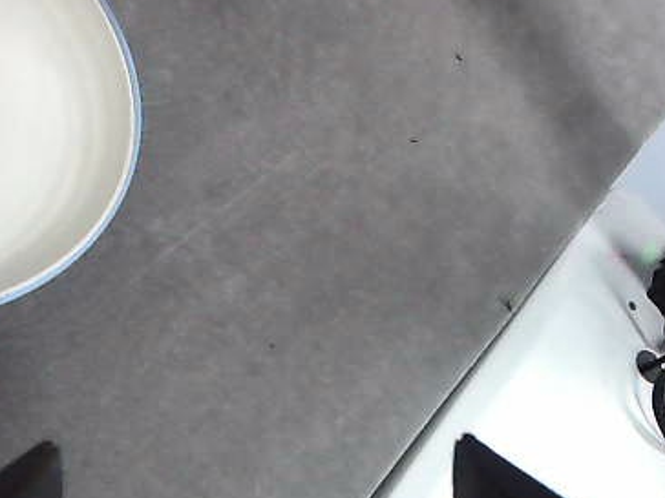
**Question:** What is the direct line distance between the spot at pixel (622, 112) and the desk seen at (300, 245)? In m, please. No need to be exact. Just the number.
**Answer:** 0.30

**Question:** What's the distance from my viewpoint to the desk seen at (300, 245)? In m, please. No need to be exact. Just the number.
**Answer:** 0.41

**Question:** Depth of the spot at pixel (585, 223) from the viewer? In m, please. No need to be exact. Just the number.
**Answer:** 0.53

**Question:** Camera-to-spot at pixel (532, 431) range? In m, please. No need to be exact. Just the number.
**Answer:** 0.45

